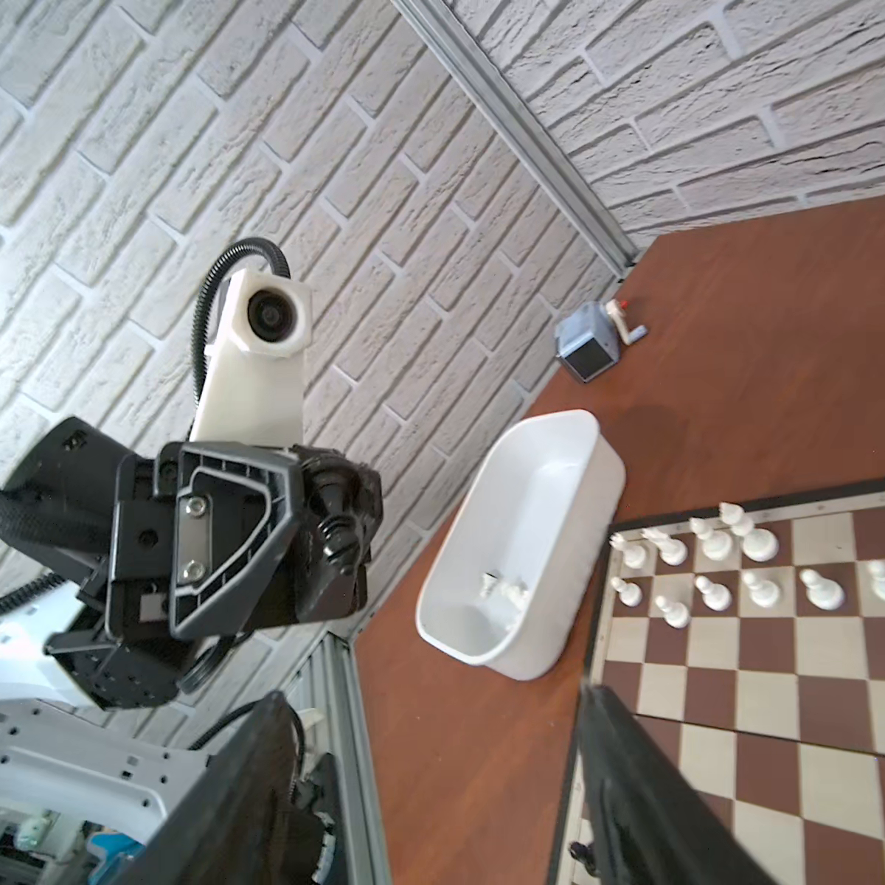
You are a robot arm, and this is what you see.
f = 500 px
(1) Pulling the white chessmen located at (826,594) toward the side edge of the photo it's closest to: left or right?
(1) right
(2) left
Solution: 1
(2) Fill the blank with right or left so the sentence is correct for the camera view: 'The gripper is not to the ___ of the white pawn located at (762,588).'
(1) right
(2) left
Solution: 1
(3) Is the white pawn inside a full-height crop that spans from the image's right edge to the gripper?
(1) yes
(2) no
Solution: 1
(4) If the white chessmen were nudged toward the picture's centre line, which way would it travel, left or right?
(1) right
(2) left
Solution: 2
